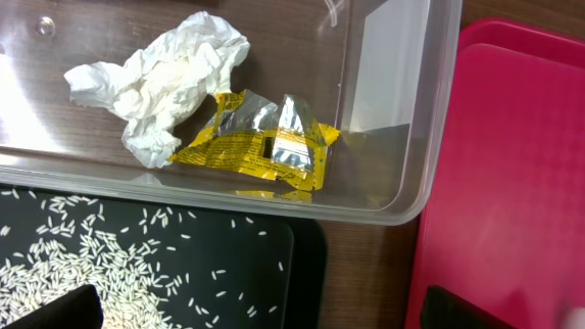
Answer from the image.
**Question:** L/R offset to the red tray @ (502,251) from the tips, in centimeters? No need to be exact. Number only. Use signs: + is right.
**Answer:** +20

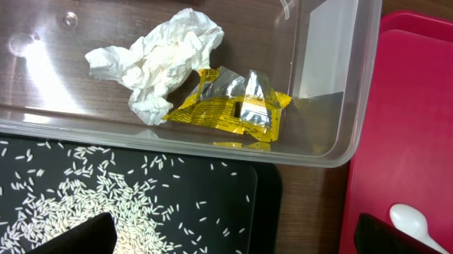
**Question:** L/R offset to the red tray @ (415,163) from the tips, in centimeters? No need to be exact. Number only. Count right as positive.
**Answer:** +20

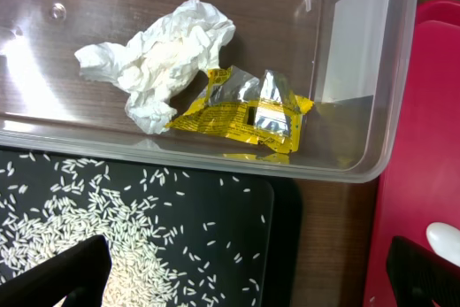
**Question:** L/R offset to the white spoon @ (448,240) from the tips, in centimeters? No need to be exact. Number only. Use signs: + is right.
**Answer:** +19

